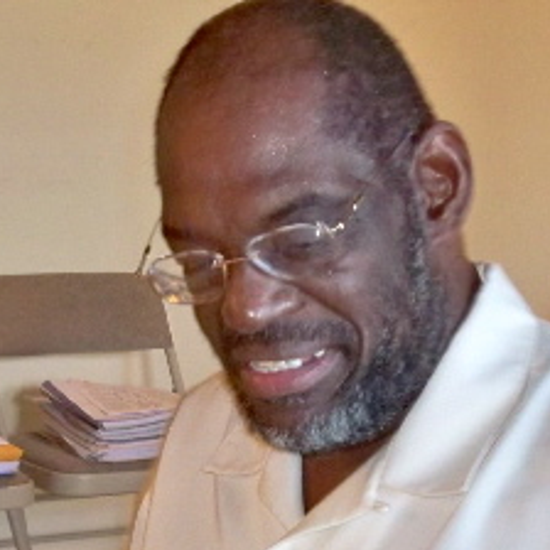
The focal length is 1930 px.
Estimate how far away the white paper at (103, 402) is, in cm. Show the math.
Endpoints: (41, 388), (178, 404)
Physical size ≈ 33.4 cm
Size in pixels = √((178 − 41)² + (404 − 388)²) = 138 px
Depth = focal length × physical size ÷ size in pixels = 1930 × 33.4 ÷ 138 = 467.1 cm
